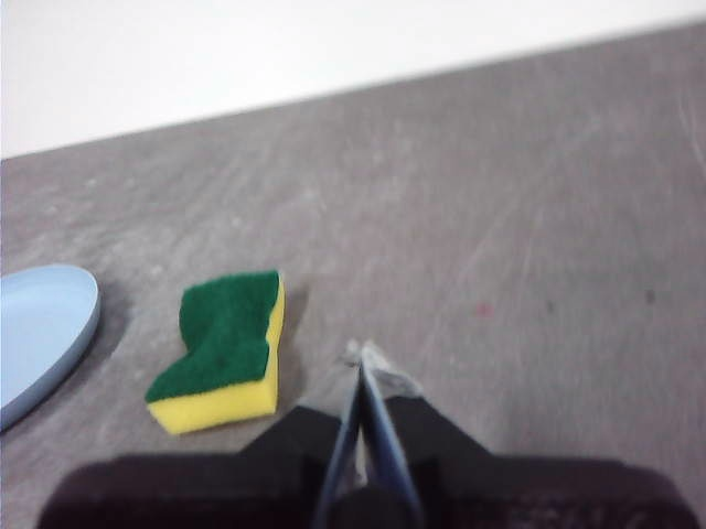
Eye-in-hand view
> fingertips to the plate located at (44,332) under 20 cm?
No.
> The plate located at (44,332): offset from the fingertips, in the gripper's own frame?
Left by 24.7 cm, down by 11.9 cm, forward by 22.9 cm.
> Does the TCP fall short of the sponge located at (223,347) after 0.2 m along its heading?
No.
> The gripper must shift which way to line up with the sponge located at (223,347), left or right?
Left.
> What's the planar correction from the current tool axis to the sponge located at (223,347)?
Left by 7.8 cm, down by 7.4 cm.
